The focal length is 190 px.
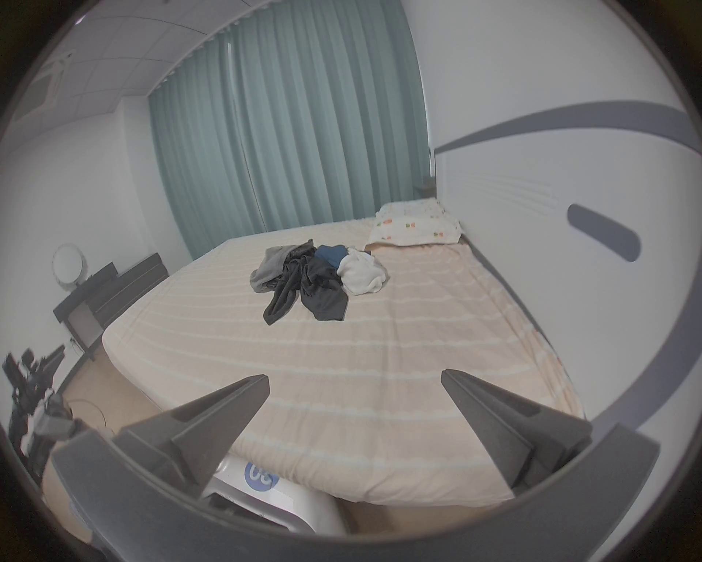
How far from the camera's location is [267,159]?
1.526m

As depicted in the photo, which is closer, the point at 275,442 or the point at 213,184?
the point at 275,442

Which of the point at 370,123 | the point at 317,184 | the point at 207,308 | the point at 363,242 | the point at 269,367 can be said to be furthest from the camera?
the point at 317,184

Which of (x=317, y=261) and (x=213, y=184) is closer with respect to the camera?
(x=317, y=261)

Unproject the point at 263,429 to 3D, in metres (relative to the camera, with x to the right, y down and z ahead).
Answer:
(-0.154, 0.262, 0.264)

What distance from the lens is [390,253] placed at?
0.771 meters

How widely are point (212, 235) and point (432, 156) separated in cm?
262.8

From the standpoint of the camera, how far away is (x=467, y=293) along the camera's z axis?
18.83 inches

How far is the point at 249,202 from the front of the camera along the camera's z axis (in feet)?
5.867

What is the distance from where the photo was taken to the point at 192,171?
1.666 meters

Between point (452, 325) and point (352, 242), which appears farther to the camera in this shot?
point (352, 242)

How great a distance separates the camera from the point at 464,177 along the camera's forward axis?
655mm

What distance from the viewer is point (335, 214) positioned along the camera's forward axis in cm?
172.2

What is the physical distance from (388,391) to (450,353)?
14.7cm

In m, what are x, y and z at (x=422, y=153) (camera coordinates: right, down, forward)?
(0.603, -1.073, 1.343)

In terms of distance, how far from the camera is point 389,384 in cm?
31.3

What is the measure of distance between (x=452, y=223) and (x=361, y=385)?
770 millimetres

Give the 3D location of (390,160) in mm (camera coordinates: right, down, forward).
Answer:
(342, -1026, 1431)

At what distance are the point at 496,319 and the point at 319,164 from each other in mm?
1697

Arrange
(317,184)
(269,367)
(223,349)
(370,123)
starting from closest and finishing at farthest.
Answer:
(269,367)
(223,349)
(370,123)
(317,184)

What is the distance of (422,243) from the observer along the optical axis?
767mm

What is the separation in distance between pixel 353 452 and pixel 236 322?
50.5 cm

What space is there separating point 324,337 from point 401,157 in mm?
1602
